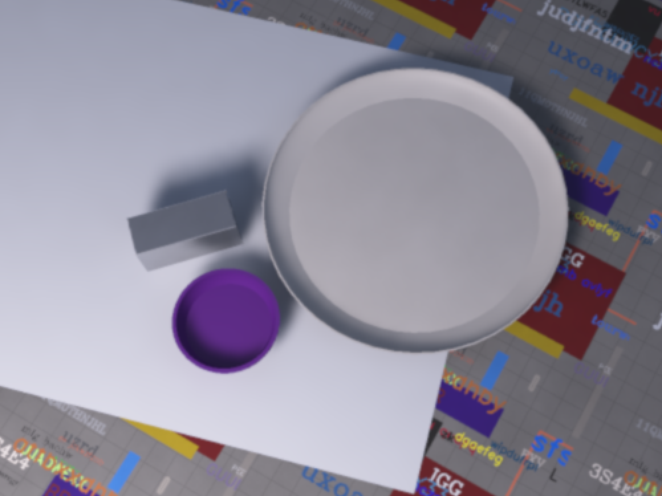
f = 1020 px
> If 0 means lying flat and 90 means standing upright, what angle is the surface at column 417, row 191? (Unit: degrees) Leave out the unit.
0
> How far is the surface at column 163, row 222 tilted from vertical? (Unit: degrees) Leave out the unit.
90
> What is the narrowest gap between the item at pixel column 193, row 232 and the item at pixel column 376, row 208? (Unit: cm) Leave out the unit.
2
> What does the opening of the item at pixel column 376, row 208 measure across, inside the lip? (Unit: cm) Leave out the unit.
23
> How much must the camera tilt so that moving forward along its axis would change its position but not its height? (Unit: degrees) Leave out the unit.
71
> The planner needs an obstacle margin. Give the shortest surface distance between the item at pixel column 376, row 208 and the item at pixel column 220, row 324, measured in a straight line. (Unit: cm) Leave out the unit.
1
